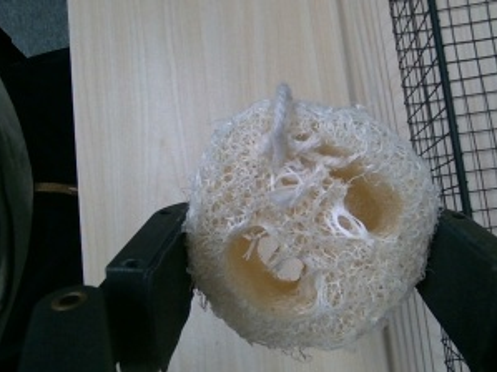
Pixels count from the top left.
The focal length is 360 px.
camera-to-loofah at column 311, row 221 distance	0.07 m.
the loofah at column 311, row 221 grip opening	0.05 m.
